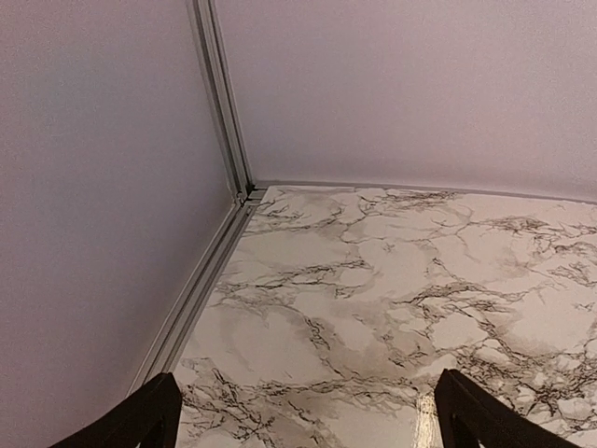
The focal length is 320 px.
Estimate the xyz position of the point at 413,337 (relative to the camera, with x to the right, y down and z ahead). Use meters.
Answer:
(0.103, 0.101, 0.275)

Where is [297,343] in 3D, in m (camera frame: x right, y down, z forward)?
(-0.007, 0.107, 0.287)

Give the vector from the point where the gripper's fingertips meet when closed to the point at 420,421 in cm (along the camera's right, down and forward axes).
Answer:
(9.3, 10.1, 11.9)

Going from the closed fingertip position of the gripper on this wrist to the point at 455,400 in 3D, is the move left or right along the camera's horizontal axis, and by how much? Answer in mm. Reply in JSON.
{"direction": "right", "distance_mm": 44}

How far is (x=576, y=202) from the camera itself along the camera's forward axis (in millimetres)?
390

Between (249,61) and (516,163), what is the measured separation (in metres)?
0.444

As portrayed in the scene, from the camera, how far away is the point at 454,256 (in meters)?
0.346

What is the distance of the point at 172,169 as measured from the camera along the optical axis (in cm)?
37.5

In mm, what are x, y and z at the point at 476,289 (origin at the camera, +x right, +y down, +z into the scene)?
(187, 64, 304)

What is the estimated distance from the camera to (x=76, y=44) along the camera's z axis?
199 millimetres

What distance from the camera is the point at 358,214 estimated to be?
1.405 ft

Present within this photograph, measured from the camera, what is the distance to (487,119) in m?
0.390

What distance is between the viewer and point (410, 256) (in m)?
0.356

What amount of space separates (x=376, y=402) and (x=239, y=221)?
32.4 centimetres

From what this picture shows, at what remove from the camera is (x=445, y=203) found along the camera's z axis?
423 millimetres

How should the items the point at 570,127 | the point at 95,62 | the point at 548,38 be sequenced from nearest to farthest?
the point at 95,62, the point at 548,38, the point at 570,127

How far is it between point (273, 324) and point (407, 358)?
0.135m

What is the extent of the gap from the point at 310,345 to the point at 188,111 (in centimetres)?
34.2

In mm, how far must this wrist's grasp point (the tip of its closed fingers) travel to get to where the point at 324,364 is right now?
188

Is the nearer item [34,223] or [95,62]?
[34,223]

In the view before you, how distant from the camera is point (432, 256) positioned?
35.0cm

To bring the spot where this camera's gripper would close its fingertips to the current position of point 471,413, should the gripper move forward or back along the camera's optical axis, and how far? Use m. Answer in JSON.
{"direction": "back", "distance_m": 0.025}

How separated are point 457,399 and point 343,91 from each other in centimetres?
42.6

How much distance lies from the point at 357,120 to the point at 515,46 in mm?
262

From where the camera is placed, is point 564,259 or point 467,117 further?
point 467,117

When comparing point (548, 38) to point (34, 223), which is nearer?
point (34, 223)

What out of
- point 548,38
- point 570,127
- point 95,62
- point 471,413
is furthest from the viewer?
point 570,127
